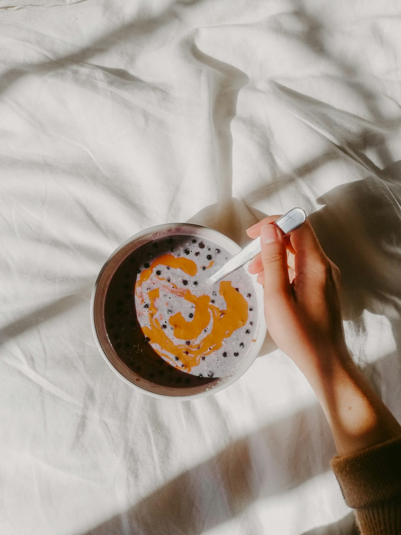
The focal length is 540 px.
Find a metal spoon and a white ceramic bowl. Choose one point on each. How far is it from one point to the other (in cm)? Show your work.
Metal spoon: at (255, 244), depth ≈ 42.6 cm
White ceramic bowl: at (103, 330), depth ≈ 43.7 cm
Offset in the image plane ≈ 14.0 cm
Depth offset = 43.7 − 42.6 = 1.1 cm
Distance = √(offset in the image plane² + depth offset²) = √(14.0² + 1.1²) = 14.0 cm
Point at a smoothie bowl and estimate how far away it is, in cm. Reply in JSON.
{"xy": [177, 313], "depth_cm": 44.5}
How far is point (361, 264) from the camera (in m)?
0.49
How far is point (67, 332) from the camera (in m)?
0.48
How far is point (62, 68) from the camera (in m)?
0.49
